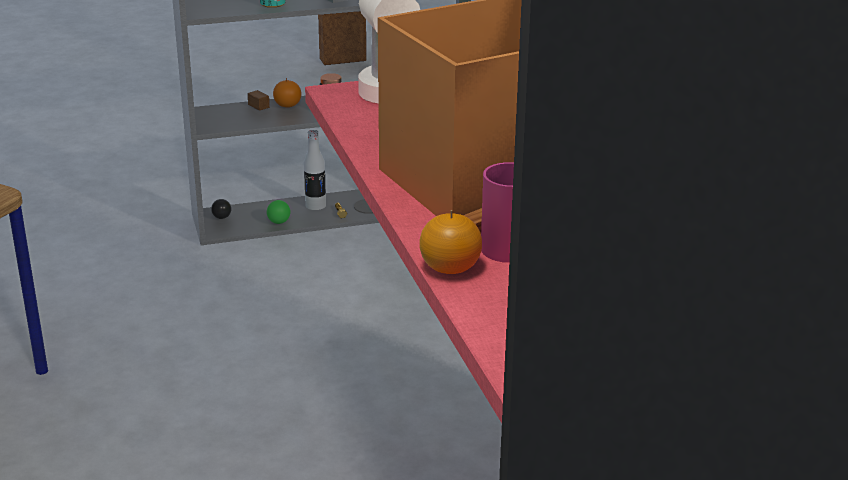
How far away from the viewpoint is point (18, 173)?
3.840 meters

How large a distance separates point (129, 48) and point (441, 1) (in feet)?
4.394

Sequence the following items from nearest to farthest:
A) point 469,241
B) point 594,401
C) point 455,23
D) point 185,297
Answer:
point 594,401 < point 469,241 < point 455,23 < point 185,297

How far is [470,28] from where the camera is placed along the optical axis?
67.68 inches

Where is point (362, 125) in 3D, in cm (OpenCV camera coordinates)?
(-9.2, -17.2, 188.4)

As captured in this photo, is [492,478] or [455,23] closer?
[455,23]

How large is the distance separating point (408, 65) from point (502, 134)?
0.494 feet

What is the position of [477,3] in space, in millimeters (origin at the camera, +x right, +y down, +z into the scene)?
(73, -321, 1707)

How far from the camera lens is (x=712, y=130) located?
1.145 metres

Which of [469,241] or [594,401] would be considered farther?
[469,241]

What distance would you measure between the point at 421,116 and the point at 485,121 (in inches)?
3.69

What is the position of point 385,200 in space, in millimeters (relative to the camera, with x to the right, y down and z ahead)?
(-51, -52, 1668)

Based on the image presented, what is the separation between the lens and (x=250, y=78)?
4541 millimetres

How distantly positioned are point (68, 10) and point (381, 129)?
150.93 inches

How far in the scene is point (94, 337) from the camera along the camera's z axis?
3.047 m

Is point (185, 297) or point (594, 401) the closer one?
point (594, 401)

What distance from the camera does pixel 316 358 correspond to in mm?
2976

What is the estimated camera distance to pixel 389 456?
2.657 m

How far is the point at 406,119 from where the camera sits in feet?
5.383

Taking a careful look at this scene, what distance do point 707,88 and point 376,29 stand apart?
0.853 metres

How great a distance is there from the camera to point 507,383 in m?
1.223

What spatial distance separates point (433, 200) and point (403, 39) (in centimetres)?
20.9

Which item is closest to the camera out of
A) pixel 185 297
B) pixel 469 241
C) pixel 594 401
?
pixel 594 401
